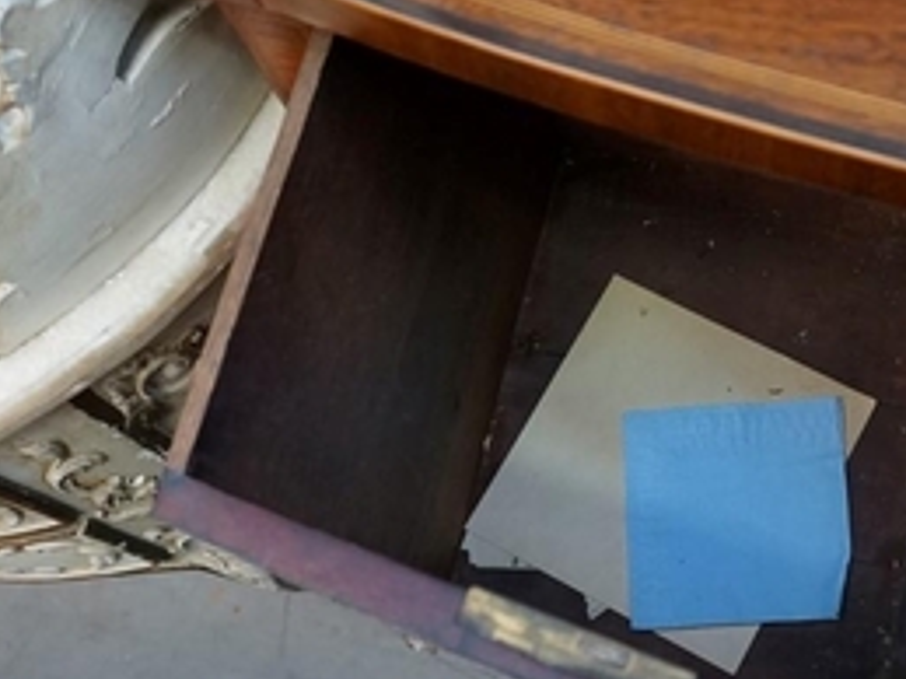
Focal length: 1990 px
Question: For the log: distance between the metal bracket at pixel (578, 652) and the blue paper sheet at pixel (736, 512)?
Answer: About 27.6 centimeters

Question: Can you tell me which is farther away, the metal bracket at pixel (578, 652) or the blue paper sheet at pixel (736, 512)?
Answer: The blue paper sheet

